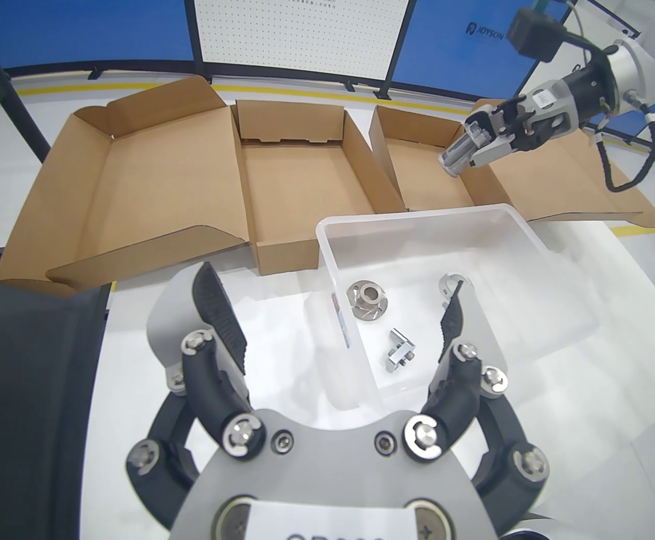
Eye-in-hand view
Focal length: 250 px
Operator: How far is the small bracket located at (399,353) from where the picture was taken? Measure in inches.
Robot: The small bracket located at (399,353) sits about 11.5in away.
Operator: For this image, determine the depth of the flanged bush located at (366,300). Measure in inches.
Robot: About 12.4in from the camera.
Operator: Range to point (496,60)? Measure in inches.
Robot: That's 82.4in.
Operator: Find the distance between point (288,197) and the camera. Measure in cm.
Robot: It's about 41.1cm away.
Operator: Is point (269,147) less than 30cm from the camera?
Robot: No
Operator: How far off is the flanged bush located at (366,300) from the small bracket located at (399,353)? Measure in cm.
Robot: Approximately 7.4cm.
